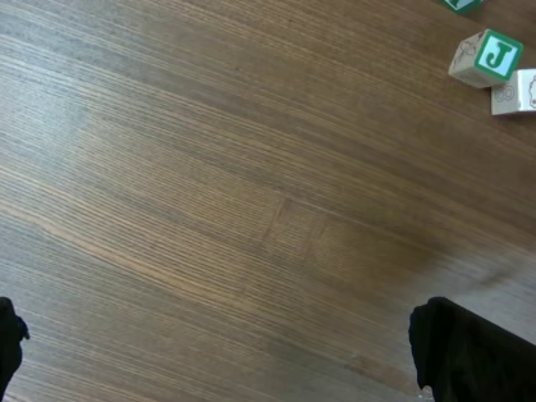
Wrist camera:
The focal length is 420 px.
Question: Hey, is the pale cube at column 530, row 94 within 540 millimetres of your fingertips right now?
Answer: Yes.

